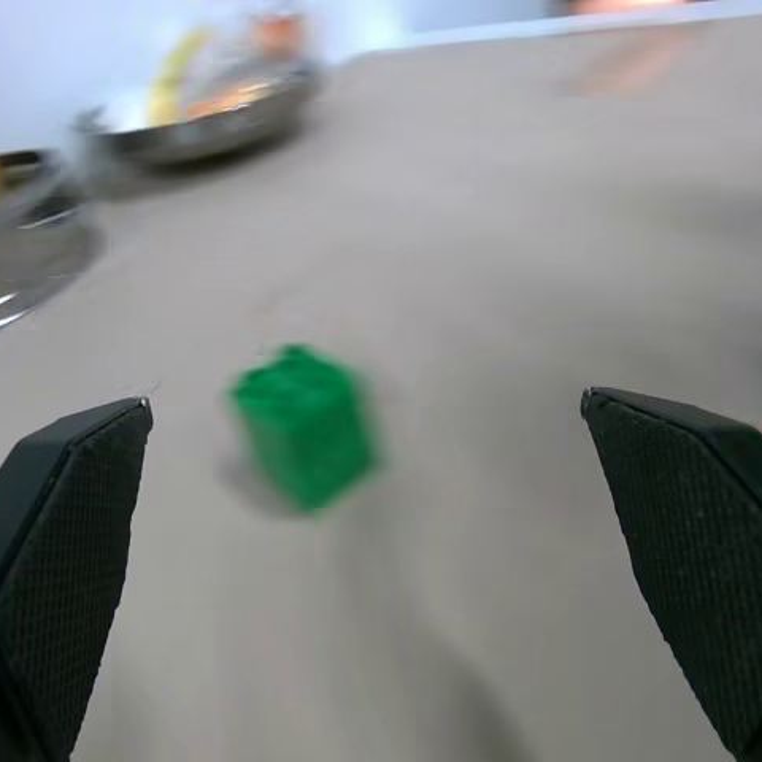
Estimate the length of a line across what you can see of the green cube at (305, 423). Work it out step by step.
Physical size ≈ 4.7 cm
Edge pixels: (268, 363), (347, 490)
Size in the image = sqrt((347 - 268)^2 + (490 - 363)^2) = 150 px
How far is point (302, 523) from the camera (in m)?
0.191
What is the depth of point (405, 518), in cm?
18.3
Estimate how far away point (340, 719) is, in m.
0.140
